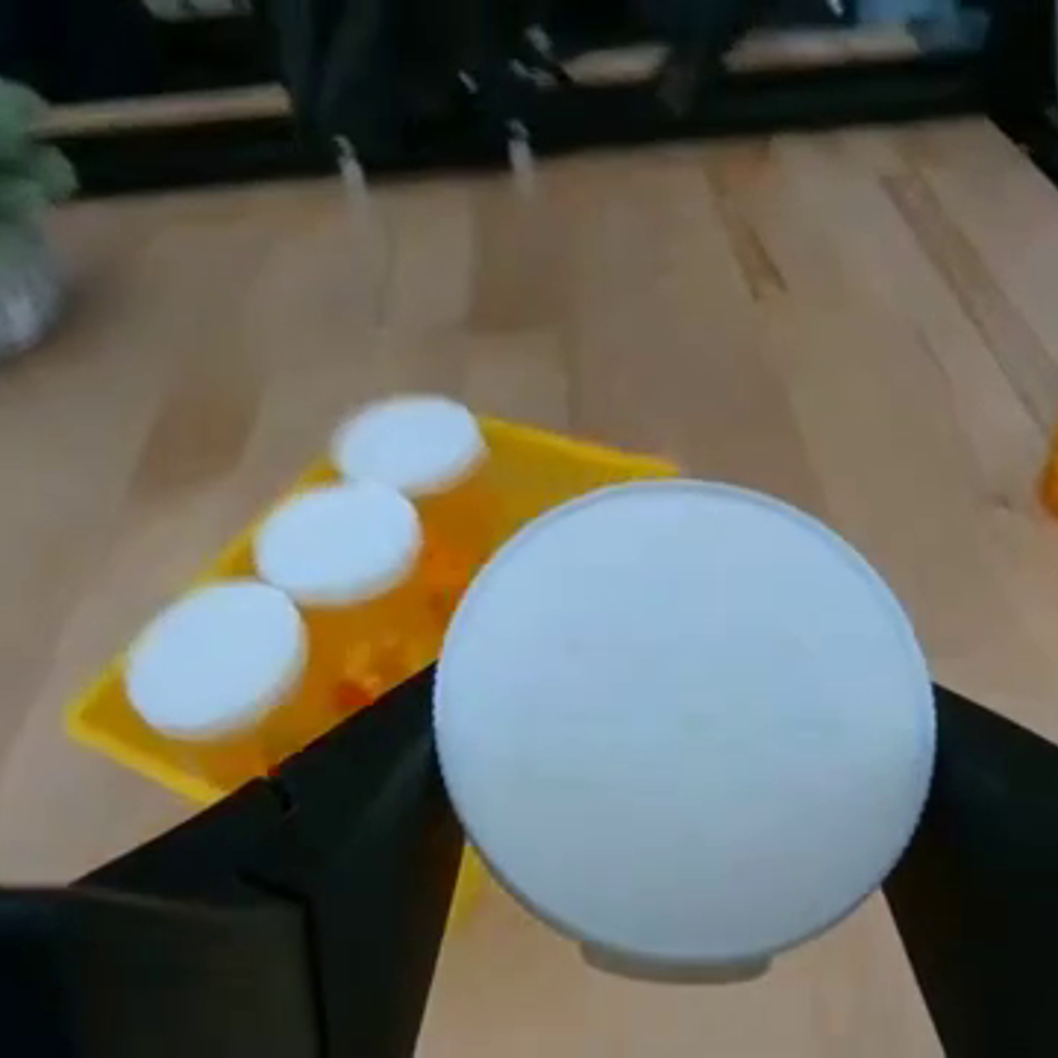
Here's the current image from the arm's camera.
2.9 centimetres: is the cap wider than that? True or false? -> true
